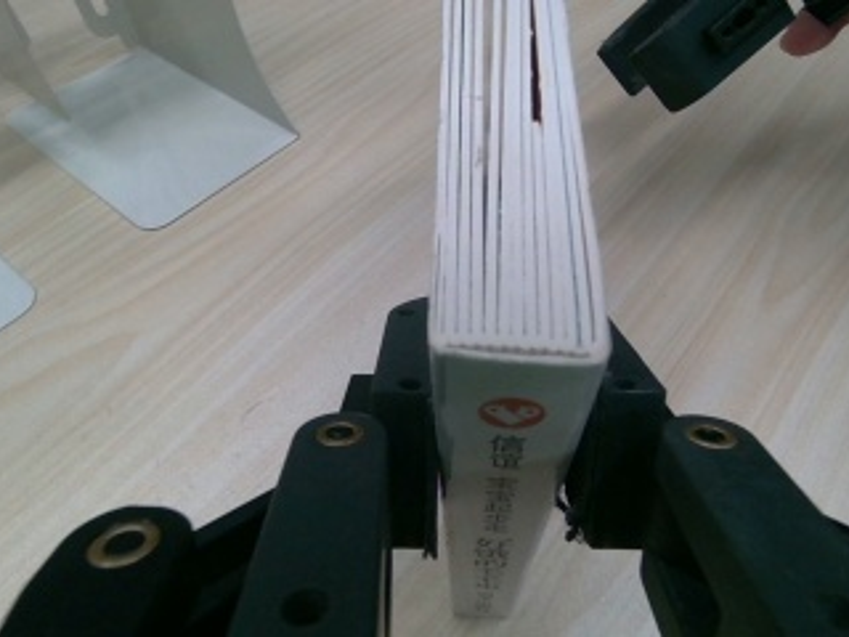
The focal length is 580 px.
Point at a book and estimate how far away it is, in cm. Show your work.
Pixel: (518, 303)
Edges: (431, 307), (603, 307)
Apparent size = 603 - 431 = 172 px
True size ≈ 1.9 cm
Depth = focal length * true size / apparent size = 580 * 1.9 / 172 = 6.4 cm
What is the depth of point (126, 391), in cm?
19.6
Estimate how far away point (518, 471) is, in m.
0.08
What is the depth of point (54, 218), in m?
0.25
